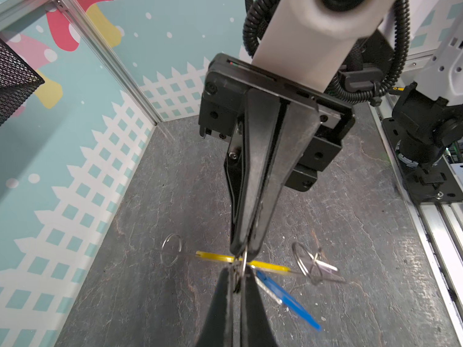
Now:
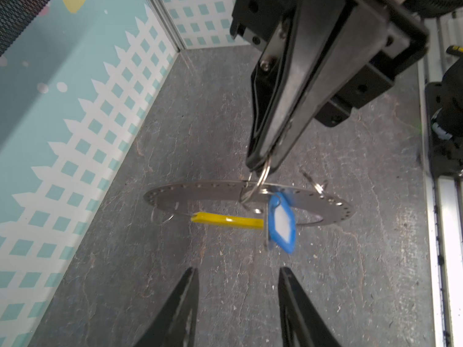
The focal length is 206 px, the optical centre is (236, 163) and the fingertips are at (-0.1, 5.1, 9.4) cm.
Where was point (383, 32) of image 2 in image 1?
[315, 116]
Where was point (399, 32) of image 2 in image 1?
[330, 110]
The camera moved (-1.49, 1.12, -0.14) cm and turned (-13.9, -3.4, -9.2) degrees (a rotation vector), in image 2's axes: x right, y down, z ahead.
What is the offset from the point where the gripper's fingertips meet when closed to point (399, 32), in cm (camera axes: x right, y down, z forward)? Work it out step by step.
Match in image 1: (330, 110)
Lens distortion: small, but non-square pixels can throw off triangulation
Depth by eye ≈ 10.5 cm
Right of the camera ≈ 8.4 cm
Down from the camera ≈ -6.3 cm
Offset = (right, down, depth) − fingertips = (8.4, -6.3, 10.5) − (-0.1, 5.1, 9.4) = (8.5, -11.4, 1.1) cm
Would closing now pinch that exact spot? no
